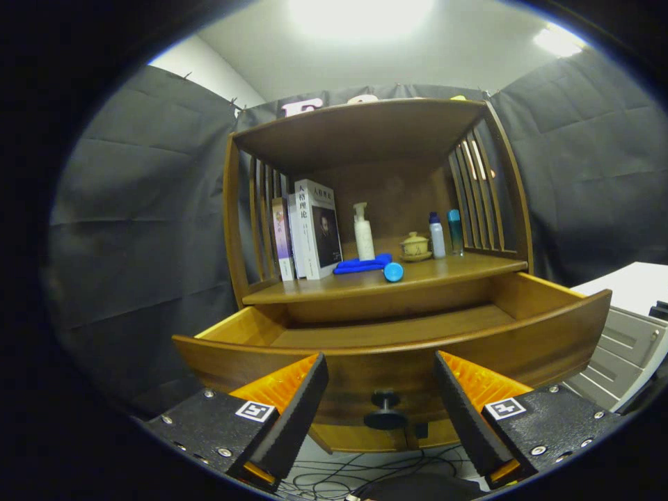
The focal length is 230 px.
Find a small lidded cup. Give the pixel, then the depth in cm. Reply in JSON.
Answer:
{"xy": [415, 246], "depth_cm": 53.1}

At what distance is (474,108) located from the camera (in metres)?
0.310

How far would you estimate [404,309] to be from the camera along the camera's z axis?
18.01 inches

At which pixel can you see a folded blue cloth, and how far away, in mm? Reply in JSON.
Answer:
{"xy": [361, 265], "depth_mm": 534}

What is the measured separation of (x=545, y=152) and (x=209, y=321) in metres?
1.895

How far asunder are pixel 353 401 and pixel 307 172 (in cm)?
71.1

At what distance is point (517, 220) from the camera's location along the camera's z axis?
29.8 centimetres

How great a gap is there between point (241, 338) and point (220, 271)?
2.434 feet

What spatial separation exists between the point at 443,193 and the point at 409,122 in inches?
12.27

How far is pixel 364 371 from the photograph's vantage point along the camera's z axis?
0.156m

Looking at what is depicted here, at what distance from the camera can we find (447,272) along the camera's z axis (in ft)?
1.145

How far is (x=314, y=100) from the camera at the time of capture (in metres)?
1.140

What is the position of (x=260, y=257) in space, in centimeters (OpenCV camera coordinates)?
(-16.5, 1.5, 49.1)

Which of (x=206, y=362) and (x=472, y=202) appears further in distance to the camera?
(x=472, y=202)

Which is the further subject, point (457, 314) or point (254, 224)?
point (254, 224)

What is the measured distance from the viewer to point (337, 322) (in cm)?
48.8

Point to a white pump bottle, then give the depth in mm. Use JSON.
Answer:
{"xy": [363, 233], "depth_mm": 578}

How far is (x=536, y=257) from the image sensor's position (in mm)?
835

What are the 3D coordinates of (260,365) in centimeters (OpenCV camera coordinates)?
(-7.2, 11.7, 17.6)

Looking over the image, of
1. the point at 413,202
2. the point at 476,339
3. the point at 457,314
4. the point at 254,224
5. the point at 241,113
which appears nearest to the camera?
the point at 476,339

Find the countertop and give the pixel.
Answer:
(462, 267)
